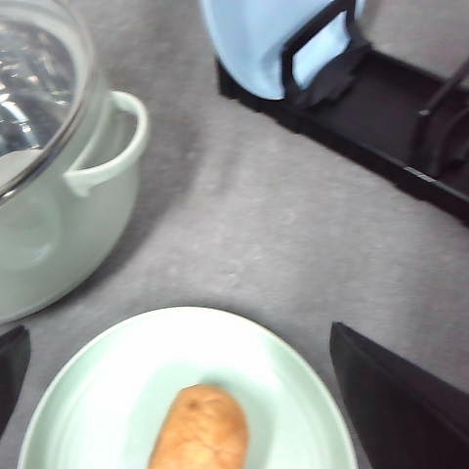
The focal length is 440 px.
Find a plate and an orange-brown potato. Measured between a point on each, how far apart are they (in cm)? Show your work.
Plate: pixel (99, 414), depth: about 30.3 cm
Orange-brown potato: pixel (203, 435), depth: about 24.2 cm
Offset in the image plane: about 6.9 cm
Depth offset = 30.3 - 24.2 = 6.1 cm
Straight-line distance = sqrt(offset in the image plane^2 + depth offset^2) = sqrt(6.9^2 + 6.1^2) = 9.2 cm
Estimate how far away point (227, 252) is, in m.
0.36
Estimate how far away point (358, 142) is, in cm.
36.8
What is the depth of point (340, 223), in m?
0.36
